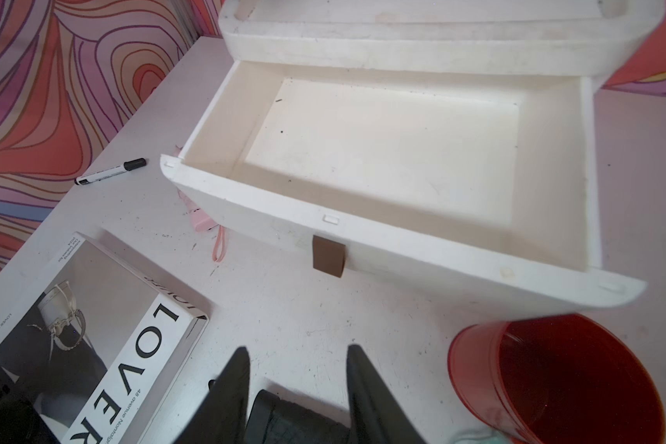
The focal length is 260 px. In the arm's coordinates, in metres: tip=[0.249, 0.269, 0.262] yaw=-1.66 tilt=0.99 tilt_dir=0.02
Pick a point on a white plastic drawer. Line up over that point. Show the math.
White plastic drawer: at (383, 240)
Where the gripper would land: (335, 368)
Error right in the picture ≈ 0.040 m
Error up in the picture ≈ 0.055 m
Picture right, in the arm's axes = (cos(yaw), sin(yaw)) = (cos(-1.66), sin(-1.66)) = (-0.089, -0.996)
Picture up, in the arm's axes = (-sin(yaw), cos(yaw)) = (0.996, -0.089)
Move = error right × picture right + error up × picture up = 0.040 × (-0.089, -0.996) + 0.055 × (0.996, -0.089) = (0.051, -0.045) m
New position = tip + move = (0.249, 0.269) + (0.051, -0.045) = (0.300, 0.224) m
Length of the move = √(0.051² + (-0.045)²) = 0.068 m
Lined up before moving (within 0.02 m)? 0.068 ≥ 0.02, so no
